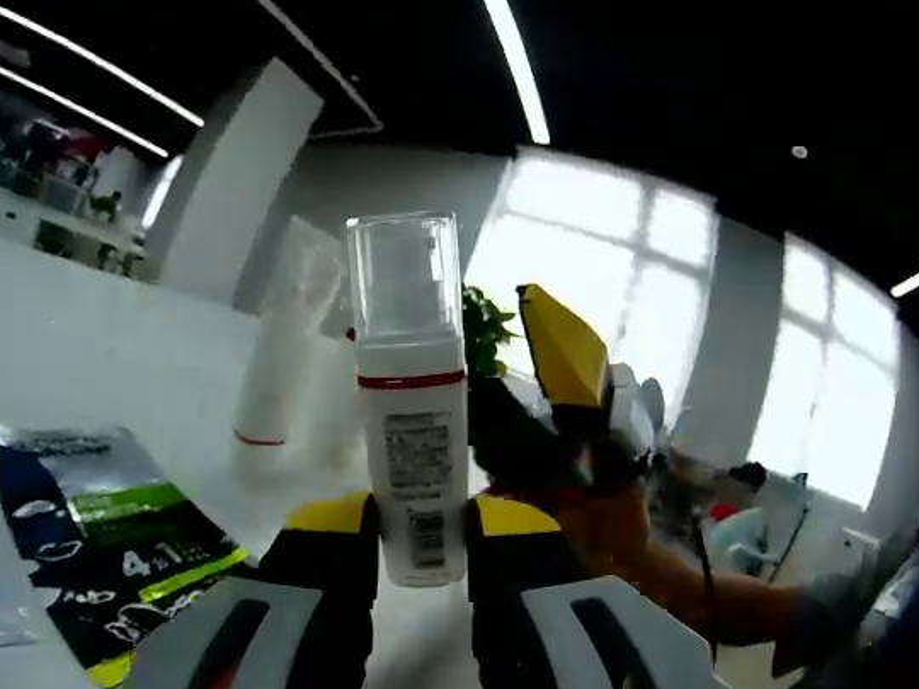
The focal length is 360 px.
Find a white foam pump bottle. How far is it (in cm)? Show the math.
Position in the image: (409, 412)
Opposite edges: (362, 404), (467, 397)
Apparent span = √((467 − 362)² + (404 − 397)²) = 105 px
Actual span ≈ 2.7 cm
Distance from the camera = focal length × actual span / apparent span = 360 × 2.7 / 105 = 9.3 cm
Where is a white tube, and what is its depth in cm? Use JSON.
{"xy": [279, 347], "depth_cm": 22.8}
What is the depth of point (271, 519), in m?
0.197
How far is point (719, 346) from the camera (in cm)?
179.8
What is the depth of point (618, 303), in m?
2.197
